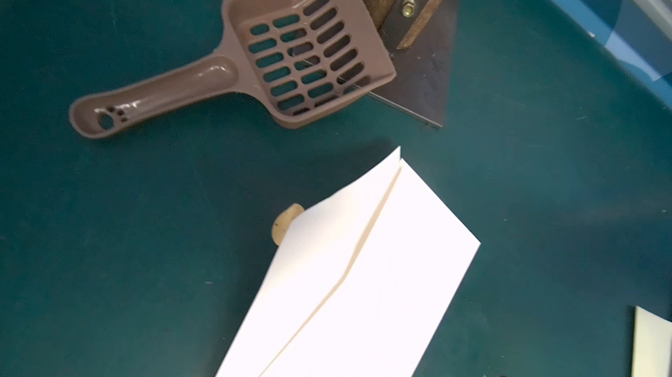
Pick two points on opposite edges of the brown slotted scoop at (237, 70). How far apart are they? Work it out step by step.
Physical size: about 19.5 cm
Edge pixels: (89, 138), (367, 12)
Apparent size = sqrt((367 - 89)^2 + (138 - 12)^2) = 305 px
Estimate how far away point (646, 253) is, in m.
0.371
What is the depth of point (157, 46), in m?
0.176
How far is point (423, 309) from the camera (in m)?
0.229
